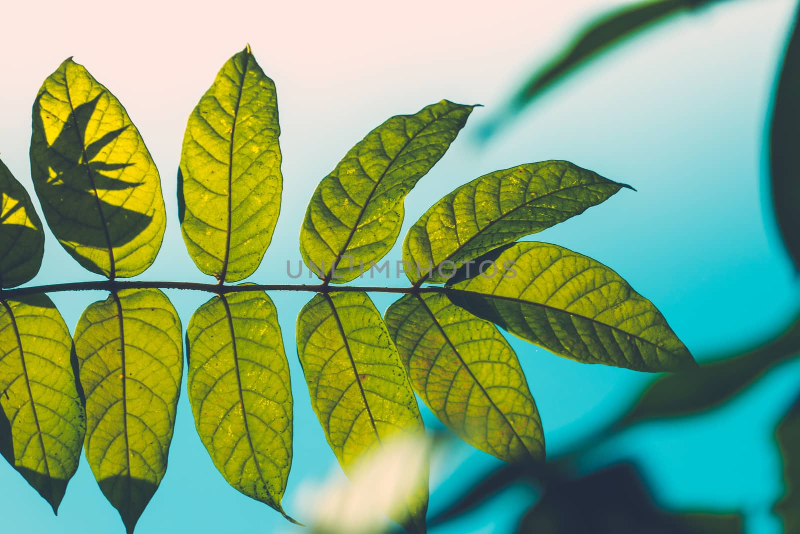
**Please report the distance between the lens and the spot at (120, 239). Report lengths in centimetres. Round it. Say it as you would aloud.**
Sixteen centimetres.

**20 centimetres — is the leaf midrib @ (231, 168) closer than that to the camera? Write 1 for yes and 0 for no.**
1

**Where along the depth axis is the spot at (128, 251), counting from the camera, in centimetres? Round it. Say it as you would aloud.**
Seventeen centimetres.

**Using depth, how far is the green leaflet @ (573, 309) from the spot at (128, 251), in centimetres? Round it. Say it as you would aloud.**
Thirteen centimetres.

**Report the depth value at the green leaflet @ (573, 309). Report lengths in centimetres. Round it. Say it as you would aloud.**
Sixteen centimetres.

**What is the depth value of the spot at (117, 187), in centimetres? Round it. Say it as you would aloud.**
Sixteen centimetres.

